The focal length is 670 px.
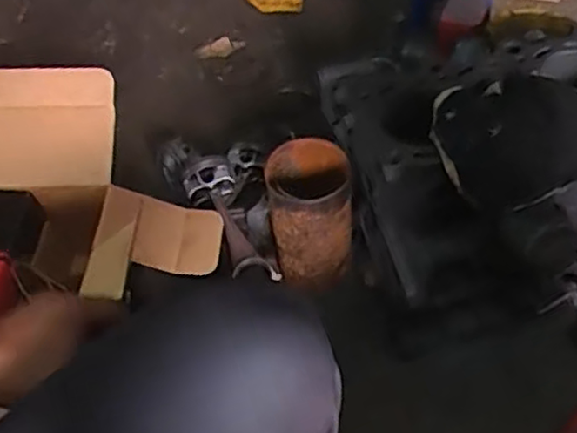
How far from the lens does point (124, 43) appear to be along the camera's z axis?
49.28 inches

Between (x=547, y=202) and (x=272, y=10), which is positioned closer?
(x=547, y=202)

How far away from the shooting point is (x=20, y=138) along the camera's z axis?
0.85 metres

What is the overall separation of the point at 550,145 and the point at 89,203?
21.30 inches

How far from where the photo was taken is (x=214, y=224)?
0.82 meters

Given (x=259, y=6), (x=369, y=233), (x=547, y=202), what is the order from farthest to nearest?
(x=259, y=6) → (x=369, y=233) → (x=547, y=202)

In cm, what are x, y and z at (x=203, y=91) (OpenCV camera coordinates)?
(-14.2, -21.1, 114.4)

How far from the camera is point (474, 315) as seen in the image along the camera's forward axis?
0.83m

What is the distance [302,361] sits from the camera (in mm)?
365

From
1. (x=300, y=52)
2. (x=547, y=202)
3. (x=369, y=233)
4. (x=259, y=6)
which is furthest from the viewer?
(x=259, y=6)

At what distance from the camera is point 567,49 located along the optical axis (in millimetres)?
721

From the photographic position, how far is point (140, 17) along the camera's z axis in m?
1.21

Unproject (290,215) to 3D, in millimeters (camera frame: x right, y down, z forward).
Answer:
(3, -1, 748)

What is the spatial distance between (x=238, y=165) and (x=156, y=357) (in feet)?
1.99

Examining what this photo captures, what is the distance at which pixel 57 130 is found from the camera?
2.782 feet

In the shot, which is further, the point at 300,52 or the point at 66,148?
the point at 300,52

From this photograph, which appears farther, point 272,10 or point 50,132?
point 272,10

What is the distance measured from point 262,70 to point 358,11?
24.0cm

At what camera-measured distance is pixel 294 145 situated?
776mm

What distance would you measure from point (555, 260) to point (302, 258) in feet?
0.97

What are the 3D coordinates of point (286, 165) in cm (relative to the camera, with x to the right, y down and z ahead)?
(-0.1, -5.9, 79.3)

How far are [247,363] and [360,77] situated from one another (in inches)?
17.27

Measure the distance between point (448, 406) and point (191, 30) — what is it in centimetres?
79.5
